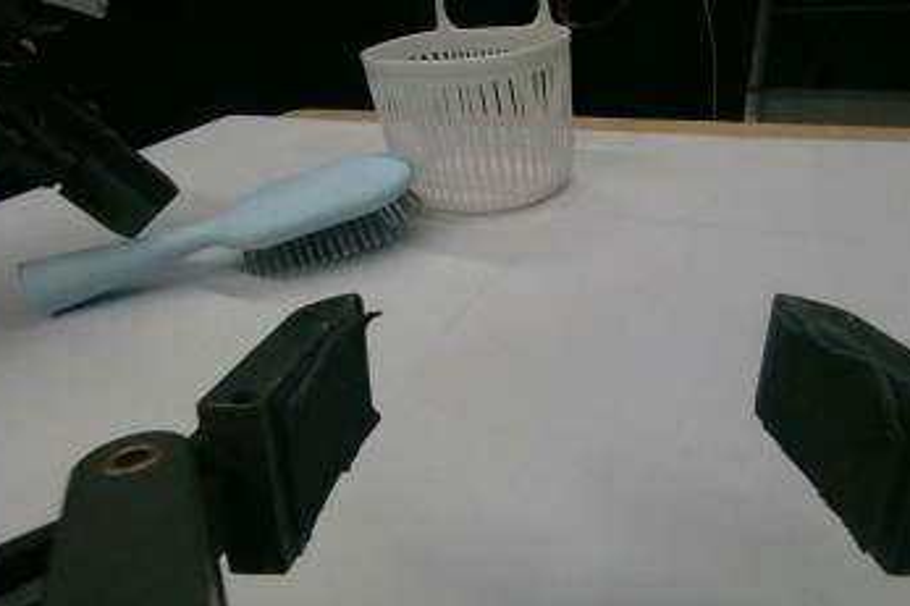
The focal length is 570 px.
If the photo were rotated 360 degrees, which side would the handle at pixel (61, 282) end up on, right or left?
=> left
Would tapping the handle from the right move it closer to the middle of the image?
=> no
